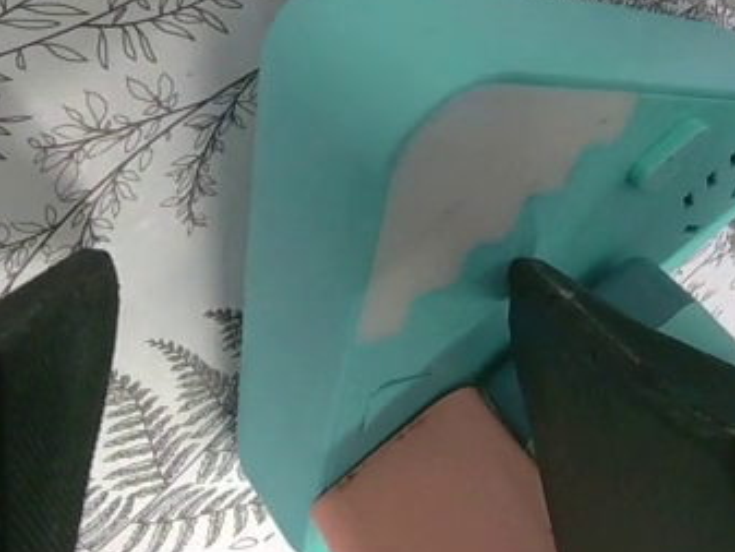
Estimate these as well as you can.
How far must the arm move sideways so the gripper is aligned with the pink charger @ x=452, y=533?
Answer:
Estimate: 1 in right.
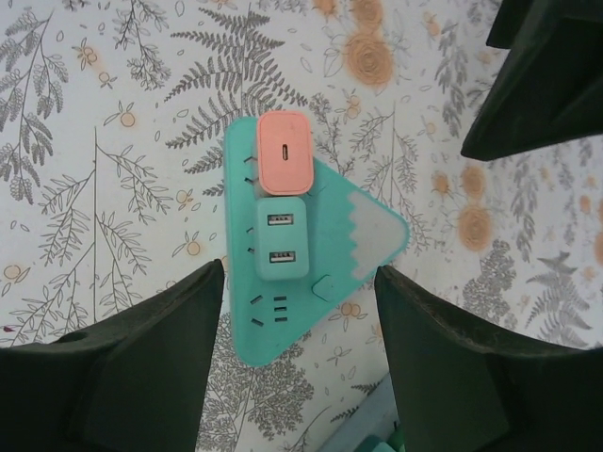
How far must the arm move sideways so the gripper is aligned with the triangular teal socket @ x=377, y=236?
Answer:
Estimate: 2 in right.
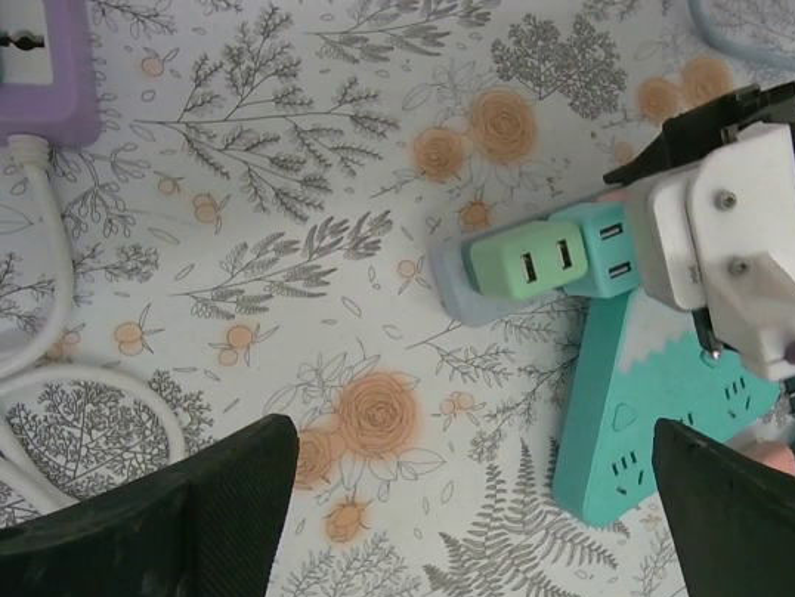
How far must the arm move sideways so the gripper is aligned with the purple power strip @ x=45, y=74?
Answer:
Estimate: 7 in left.
